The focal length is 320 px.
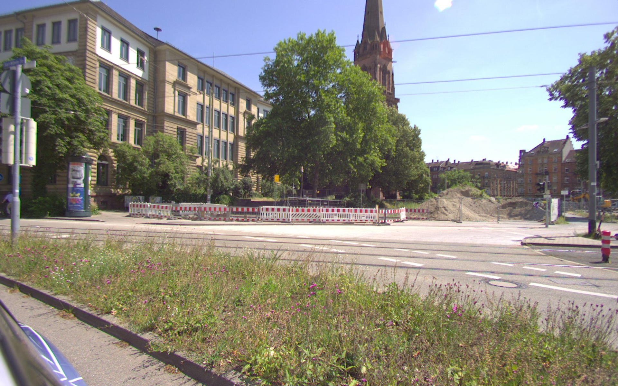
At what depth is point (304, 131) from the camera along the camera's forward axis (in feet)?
120

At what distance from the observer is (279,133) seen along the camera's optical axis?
34.4 m

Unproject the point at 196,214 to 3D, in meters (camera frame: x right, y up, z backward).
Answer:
(-9.07, -1.88, -27.07)

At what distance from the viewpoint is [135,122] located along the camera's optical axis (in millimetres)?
37078

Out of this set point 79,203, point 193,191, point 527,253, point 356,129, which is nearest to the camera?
point 527,253

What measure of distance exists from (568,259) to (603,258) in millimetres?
1002

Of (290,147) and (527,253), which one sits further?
(290,147)

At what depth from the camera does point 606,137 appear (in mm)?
33485

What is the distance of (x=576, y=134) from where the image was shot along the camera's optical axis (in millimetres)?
40265

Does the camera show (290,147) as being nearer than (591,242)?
No

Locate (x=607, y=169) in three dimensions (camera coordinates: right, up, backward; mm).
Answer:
(33777, 2445, -35741)

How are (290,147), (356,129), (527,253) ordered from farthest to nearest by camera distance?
1. (356,129)
2. (290,147)
3. (527,253)

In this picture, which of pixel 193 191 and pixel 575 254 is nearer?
pixel 575 254

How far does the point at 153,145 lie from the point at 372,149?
23.3m

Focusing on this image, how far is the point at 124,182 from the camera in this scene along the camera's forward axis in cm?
3227

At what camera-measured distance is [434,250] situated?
9984 millimetres

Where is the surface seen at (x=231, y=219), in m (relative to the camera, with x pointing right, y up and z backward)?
(-5.75, -2.14, -25.30)

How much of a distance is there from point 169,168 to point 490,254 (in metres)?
28.2

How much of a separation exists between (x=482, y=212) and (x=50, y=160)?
135ft

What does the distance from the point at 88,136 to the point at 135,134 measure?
16.0 meters

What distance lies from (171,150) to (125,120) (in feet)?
27.3

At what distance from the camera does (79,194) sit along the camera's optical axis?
77.8 feet

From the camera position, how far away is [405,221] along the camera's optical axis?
1034 inches
